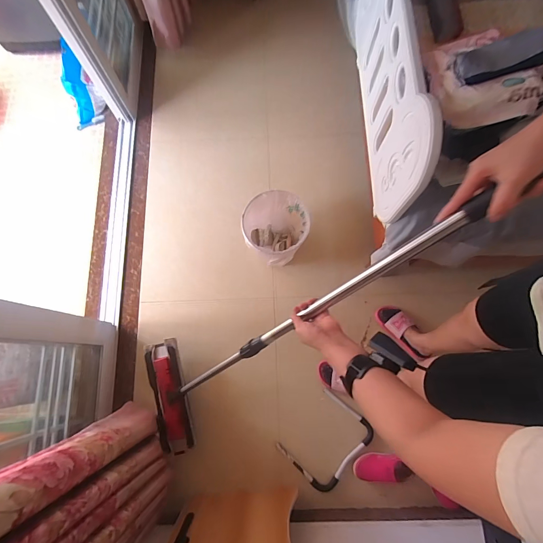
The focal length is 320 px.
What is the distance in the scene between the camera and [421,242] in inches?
19.67

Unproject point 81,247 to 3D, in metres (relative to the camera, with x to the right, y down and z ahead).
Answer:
(-1.213, -0.152, 1.992)

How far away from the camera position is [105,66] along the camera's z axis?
1.32 meters

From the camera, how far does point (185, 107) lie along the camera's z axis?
1663mm

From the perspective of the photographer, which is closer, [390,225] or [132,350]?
[390,225]

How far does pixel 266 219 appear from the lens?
1.37m

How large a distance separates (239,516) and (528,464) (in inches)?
42.54

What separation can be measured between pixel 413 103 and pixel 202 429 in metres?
1.24

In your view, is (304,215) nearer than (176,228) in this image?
Yes

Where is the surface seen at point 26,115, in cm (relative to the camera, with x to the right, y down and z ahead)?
(-131.3, -82.7, 168.8)

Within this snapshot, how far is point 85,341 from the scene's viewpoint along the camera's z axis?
1.10 metres

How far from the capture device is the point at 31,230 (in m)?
1.88

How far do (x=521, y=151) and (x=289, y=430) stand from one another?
1.17 metres

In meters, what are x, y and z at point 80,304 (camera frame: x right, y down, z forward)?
(-1.250, 0.218, 2.033)

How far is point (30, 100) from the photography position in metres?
1.67

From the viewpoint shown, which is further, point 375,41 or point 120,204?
point 120,204

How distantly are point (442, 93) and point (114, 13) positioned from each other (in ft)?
5.42

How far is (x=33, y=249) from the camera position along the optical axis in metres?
1.90

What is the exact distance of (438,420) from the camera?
1.208 ft

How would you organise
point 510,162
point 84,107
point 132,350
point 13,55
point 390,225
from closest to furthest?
point 510,162 < point 390,225 < point 132,350 < point 84,107 < point 13,55

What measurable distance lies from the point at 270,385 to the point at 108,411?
2.204 feet

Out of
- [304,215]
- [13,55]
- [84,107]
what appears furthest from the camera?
[13,55]

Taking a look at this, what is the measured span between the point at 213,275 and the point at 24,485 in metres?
0.96
